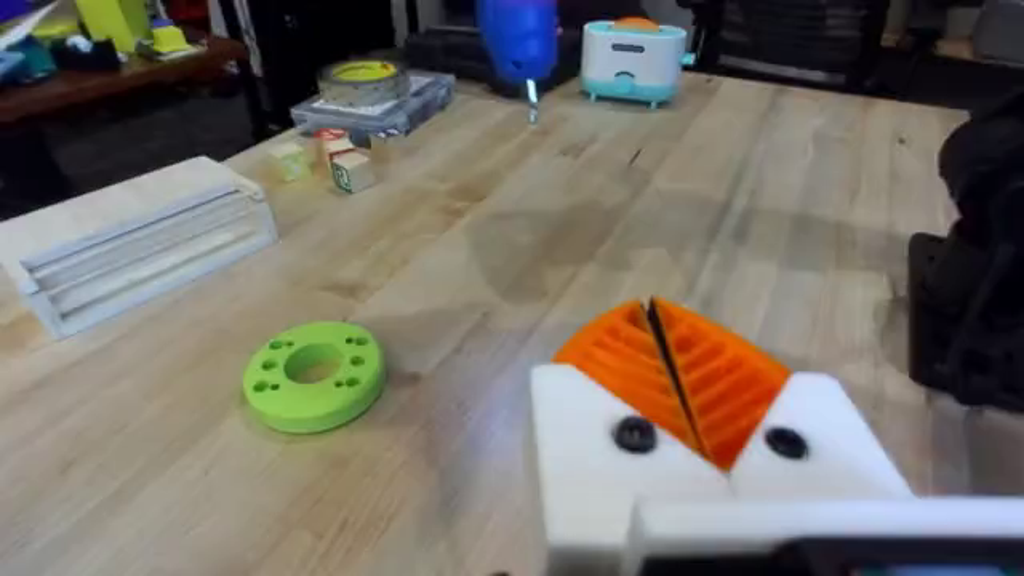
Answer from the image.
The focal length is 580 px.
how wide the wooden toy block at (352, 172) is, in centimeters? Best guess: 4.3 centimeters.
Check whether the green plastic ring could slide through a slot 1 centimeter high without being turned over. No.
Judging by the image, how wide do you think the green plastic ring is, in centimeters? I'd put it at 8.6 centimeters.
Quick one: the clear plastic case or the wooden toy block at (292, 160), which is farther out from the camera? The clear plastic case, it's more distant.
